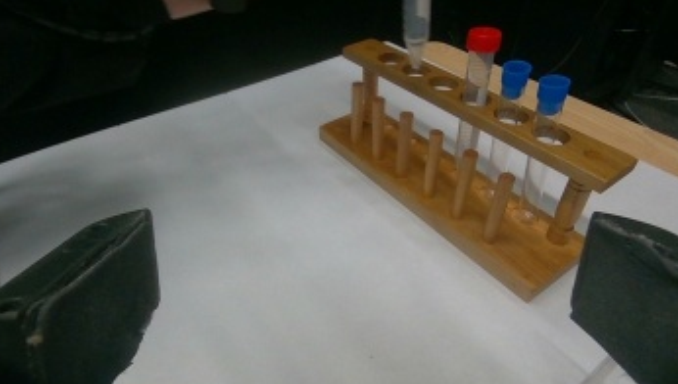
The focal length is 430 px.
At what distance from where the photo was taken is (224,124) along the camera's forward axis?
0.45m

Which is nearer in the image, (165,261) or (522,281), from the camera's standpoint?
(522,281)

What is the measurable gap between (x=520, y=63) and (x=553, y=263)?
13.1 centimetres

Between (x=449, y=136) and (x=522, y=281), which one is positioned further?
(x=449, y=136)

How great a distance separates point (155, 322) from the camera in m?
0.27

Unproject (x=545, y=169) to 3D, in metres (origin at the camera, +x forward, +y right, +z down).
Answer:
(0.288, 0.136, -0.015)

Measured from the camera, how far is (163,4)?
0.28m

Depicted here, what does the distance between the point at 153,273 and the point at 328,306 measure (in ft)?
0.68

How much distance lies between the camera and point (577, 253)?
0.29 metres

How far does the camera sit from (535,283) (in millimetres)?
273

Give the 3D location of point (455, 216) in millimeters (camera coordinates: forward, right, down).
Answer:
(316, 85, 18)

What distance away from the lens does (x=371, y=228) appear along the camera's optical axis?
33.2 cm

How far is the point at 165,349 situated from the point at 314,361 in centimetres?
9.2

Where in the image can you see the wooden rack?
(483, 206)

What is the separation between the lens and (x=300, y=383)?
0.783 feet

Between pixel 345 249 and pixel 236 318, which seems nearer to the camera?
pixel 236 318

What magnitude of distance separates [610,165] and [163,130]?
396 mm

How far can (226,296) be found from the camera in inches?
11.17
